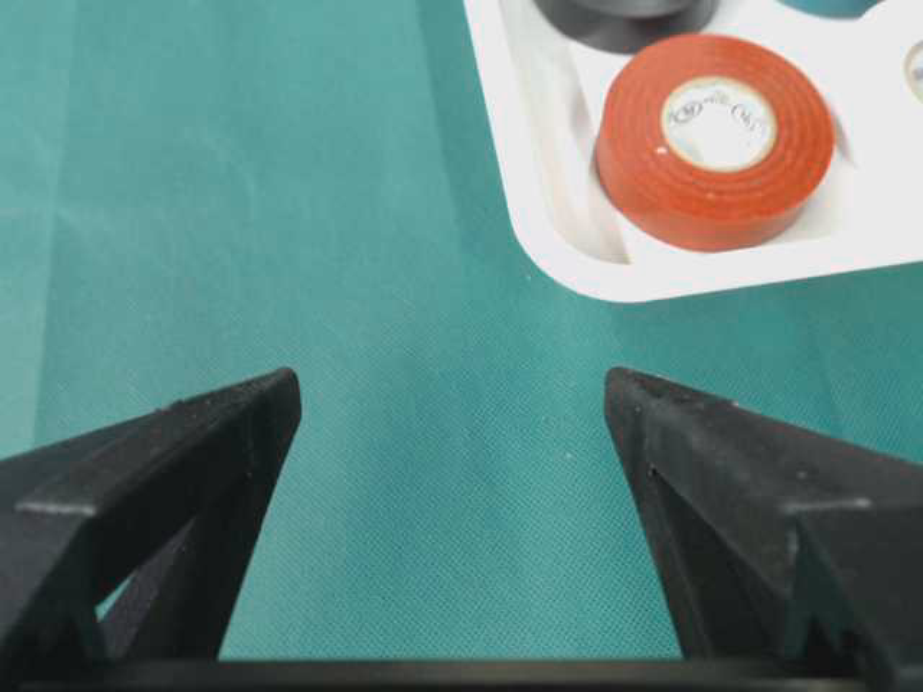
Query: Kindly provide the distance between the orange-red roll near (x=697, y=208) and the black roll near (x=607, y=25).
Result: About 8.2 centimetres.
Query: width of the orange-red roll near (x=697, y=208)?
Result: I'd say 7.1 centimetres.
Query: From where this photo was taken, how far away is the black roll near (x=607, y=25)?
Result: Somewhere near 32.7 centimetres.
